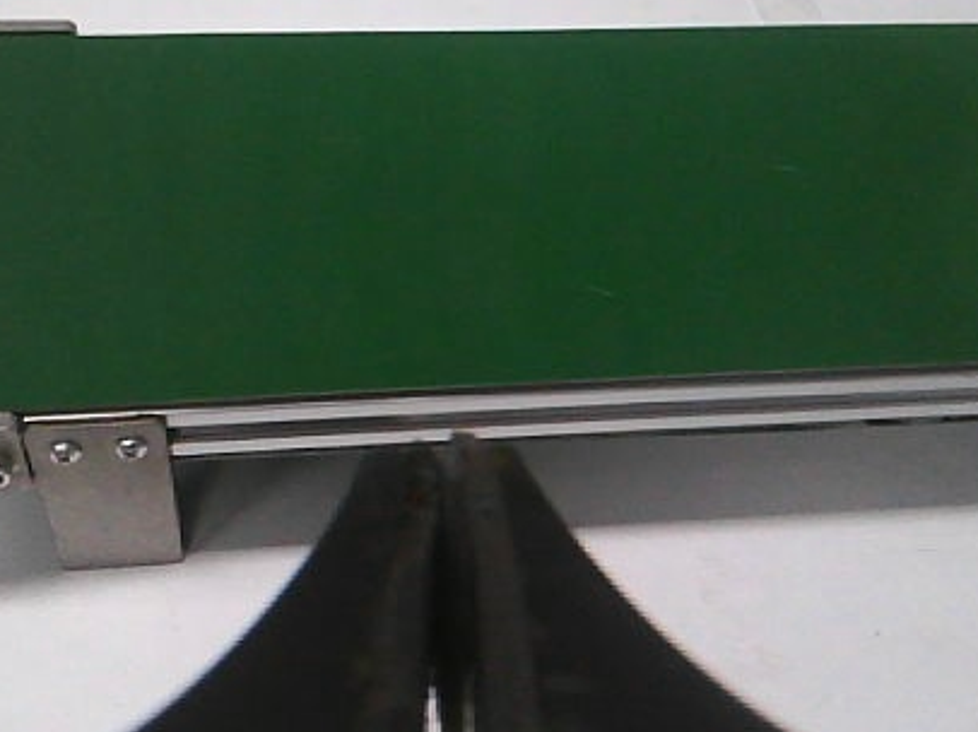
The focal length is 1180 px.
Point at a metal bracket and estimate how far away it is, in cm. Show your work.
Position in the image: (102, 465)
Opposite edges: (40, 495), (173, 485)
Apparent size = √((173 - 40)² + (495 - 485)²) = 133 px
Physical size ≈ 3.3 cm
Distance from the camera = focal length · physical size / apparent size = 1180 · 3.3 / 133 = 29.3 cm
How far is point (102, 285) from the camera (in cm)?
31.5
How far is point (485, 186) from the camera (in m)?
0.352
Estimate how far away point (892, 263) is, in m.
0.341
